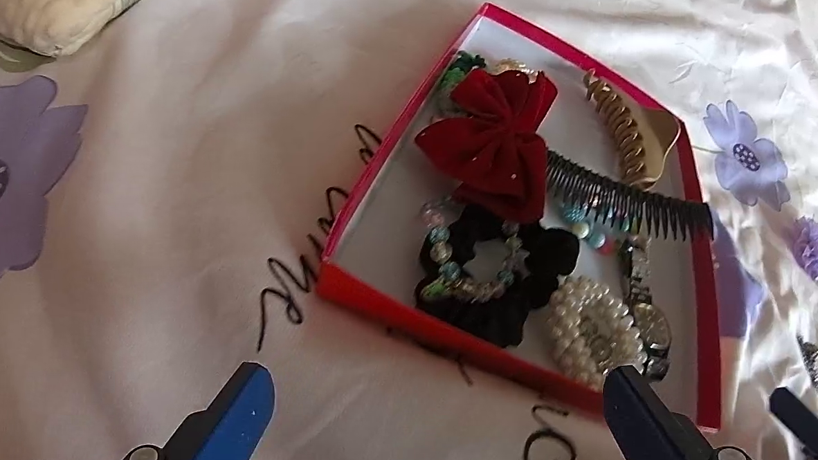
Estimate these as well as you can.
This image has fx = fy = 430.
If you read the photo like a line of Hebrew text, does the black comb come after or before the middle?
Before
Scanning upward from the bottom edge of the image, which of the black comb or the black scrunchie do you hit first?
The black scrunchie
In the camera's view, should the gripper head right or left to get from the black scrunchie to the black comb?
Right
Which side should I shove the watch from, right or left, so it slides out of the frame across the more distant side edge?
Right
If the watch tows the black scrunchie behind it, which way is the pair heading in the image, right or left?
Right
